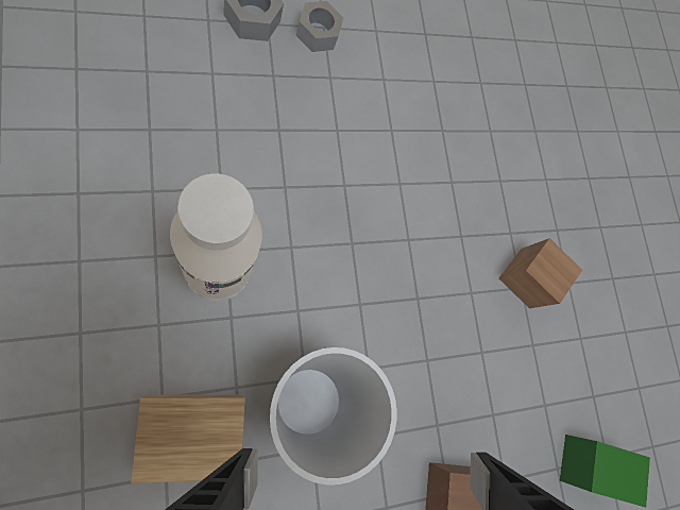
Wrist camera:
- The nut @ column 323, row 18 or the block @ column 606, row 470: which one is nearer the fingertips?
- The block is the nearer one.
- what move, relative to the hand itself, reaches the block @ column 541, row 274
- I'd say 14.1 cm right, 6.0 cm up and 18.1 cm forward.
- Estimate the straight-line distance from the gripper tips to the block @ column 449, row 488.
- About 16.6 cm.
